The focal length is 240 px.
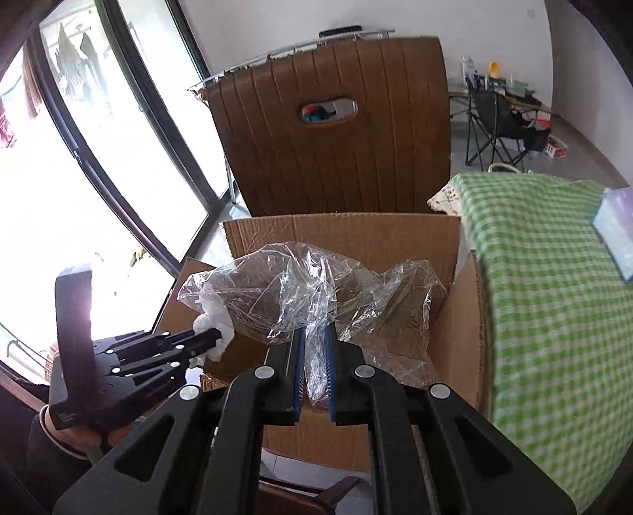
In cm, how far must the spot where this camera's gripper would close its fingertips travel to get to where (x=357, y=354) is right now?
3.9

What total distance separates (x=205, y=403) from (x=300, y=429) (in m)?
0.20

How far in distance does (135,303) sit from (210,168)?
1.13 metres

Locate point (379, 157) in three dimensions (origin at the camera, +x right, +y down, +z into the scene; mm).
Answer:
(103, -166, 353)

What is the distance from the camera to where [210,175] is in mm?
1679

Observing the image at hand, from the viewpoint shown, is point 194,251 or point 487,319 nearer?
point 487,319

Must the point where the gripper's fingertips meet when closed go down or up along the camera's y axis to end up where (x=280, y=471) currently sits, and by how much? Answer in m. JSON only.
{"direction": "down", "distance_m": 0.726}

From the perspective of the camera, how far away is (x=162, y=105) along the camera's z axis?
1084 millimetres

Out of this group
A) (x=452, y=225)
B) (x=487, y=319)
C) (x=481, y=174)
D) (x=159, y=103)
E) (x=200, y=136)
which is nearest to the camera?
(x=487, y=319)

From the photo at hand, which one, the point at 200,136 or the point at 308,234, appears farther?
the point at 200,136

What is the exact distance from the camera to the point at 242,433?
0.164 feet

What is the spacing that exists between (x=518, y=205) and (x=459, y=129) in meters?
2.15

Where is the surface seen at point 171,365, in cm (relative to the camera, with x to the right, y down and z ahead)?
(-10.6, 7.6, 14.7)

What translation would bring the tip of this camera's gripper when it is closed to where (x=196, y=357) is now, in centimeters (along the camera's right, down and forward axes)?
(-10.8, 4.9, 6.1)

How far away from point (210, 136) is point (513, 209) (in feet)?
6.48

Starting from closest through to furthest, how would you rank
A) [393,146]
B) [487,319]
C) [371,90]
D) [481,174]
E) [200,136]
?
[487,319], [481,174], [371,90], [393,146], [200,136]

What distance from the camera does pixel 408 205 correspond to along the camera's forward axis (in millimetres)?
393

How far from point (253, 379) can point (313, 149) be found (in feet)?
1.22

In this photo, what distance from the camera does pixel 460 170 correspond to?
1.35m

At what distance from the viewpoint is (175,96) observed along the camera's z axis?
1.20 meters

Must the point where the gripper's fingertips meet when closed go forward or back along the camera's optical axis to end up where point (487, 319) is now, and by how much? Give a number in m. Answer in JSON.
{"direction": "forward", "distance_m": 0.023}

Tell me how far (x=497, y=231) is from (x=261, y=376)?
0.23 m

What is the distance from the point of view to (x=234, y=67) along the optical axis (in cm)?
103.4

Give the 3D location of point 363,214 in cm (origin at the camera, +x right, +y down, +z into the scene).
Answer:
(5.1, -5.1, 25.1)

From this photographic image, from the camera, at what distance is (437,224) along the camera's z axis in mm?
224

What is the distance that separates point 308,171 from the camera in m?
0.40

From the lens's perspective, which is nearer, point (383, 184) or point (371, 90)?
point (371, 90)
